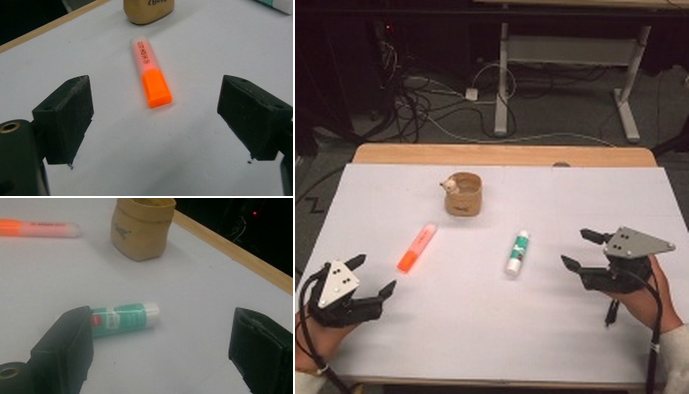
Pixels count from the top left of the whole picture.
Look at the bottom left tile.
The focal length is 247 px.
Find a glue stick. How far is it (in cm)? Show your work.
Location: (126, 318)
Opposite edges: (124, 304), (127, 332)
Apparent size = sqrt((127 - 124)^2 + (332 - 304)^2) = 28 px
Actual size ≈ 2.5 cm
Depth = focal length * actual size / apparent size = 247 * 2.5 / 28 = 22.1 cm
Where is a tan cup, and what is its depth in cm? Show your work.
Location: (144, 224)
Opposite edges: (113, 217), (168, 227)
Apparent size = sqrt((168 - 113)^2 + (227 - 217)^2) = 56 px
Actual size ≈ 7.5 cm
Depth = focal length * actual size / apparent size = 247 * 7.5 / 56 = 33.1 cm
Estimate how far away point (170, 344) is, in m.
0.239
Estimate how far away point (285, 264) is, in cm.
151.6
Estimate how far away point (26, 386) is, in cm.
6.1
